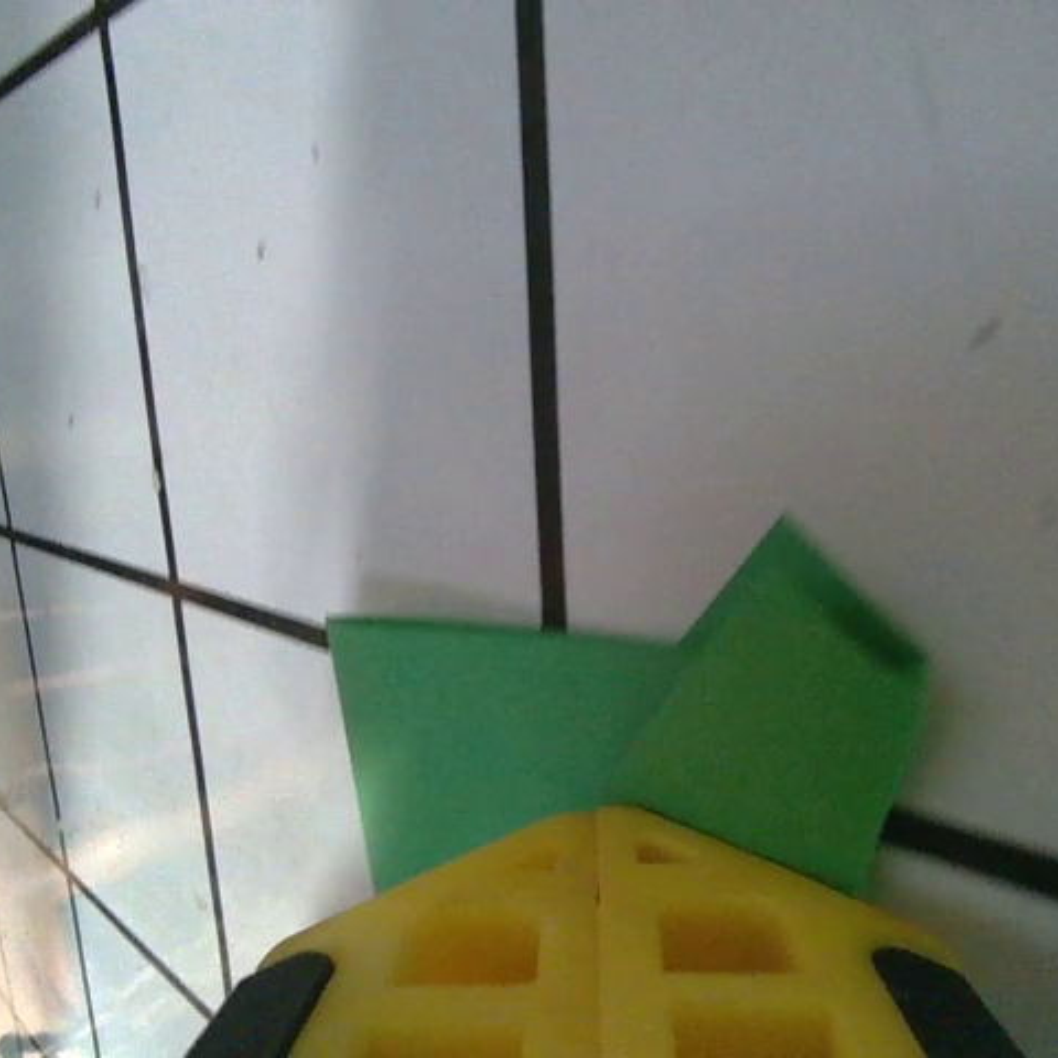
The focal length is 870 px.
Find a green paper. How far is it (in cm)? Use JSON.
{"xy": [774, 750], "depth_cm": 7.6}
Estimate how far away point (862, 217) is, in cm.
6.7
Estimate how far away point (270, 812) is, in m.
0.155
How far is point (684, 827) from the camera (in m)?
0.085
